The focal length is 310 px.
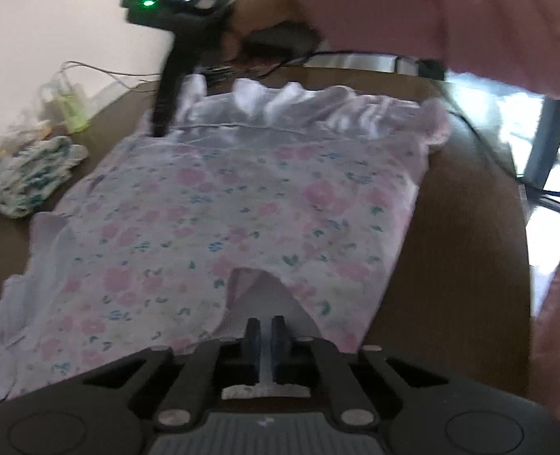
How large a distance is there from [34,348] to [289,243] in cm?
20.8

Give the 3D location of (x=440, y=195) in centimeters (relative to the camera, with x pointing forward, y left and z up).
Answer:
(21.3, -12.1, 2.6)

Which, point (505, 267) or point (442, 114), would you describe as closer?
point (505, 267)

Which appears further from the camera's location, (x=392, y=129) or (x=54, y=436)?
(x=392, y=129)

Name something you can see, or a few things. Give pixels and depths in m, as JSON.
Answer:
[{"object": "floral dress", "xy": [250, 210], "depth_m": 0.230}]

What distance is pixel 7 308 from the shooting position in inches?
7.44

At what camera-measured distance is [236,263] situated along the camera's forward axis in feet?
0.639

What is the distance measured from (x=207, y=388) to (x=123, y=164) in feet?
0.989

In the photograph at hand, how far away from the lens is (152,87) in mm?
573

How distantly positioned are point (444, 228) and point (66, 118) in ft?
2.102

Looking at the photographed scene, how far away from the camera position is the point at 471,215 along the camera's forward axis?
19.5 cm

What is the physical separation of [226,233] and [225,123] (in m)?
0.170

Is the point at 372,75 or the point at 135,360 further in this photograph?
the point at 372,75

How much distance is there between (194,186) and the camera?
0.853ft

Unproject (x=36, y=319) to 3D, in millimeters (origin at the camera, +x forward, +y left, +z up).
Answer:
(185, 194, -69)

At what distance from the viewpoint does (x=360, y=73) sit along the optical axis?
40.8 centimetres

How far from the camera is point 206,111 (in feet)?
1.182

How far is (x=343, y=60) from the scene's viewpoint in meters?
0.667
